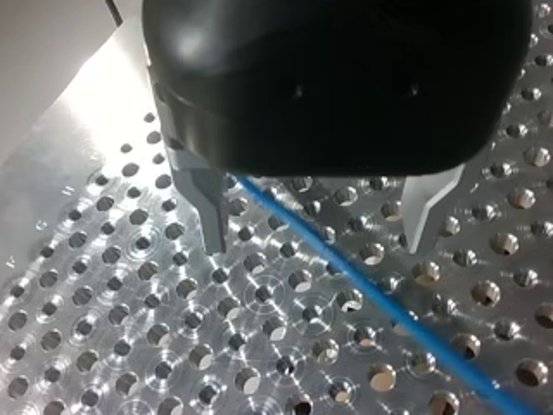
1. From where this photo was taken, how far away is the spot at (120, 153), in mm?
Approximately 252 mm.
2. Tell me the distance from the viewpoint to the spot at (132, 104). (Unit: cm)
Somewhere near 26.8 cm.
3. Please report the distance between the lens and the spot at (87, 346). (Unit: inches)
Roughly 7.8 in from the viewpoint.
